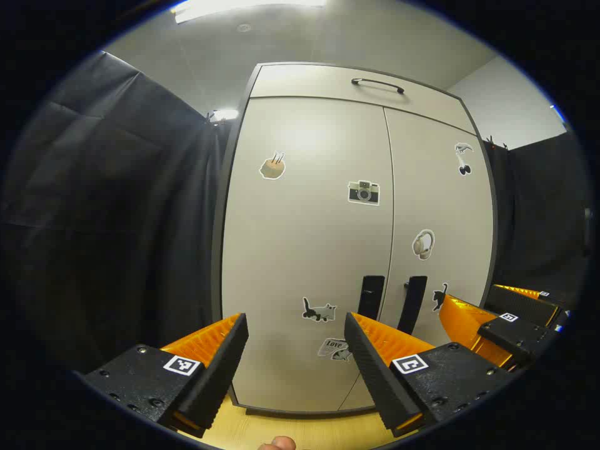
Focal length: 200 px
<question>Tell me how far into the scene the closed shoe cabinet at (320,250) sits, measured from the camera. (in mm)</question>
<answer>It's 268 mm away.</answer>
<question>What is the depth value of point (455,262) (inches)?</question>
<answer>It's about 10.1 in away.</answer>
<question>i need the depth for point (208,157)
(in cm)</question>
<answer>Somewhere near 66.8 cm.</answer>
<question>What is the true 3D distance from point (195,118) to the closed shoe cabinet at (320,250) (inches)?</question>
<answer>Roughly 33.1 in in a straight line.</answer>
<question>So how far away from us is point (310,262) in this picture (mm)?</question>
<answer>That's 268 mm.</answer>
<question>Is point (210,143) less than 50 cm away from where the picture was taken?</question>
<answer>no</answer>
